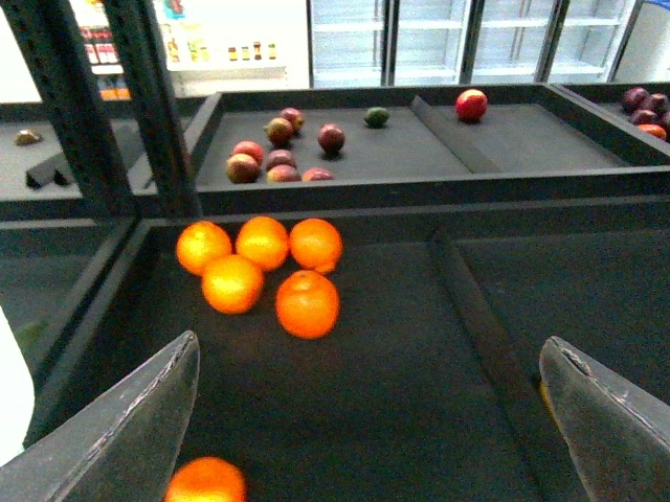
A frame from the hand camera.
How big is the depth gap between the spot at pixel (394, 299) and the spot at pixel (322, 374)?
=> 0.124 m.
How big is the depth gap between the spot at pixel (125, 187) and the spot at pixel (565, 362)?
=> 0.694 m.
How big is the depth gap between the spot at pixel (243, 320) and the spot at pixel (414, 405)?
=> 0.098 m.
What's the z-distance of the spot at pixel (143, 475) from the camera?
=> 0.077 m.
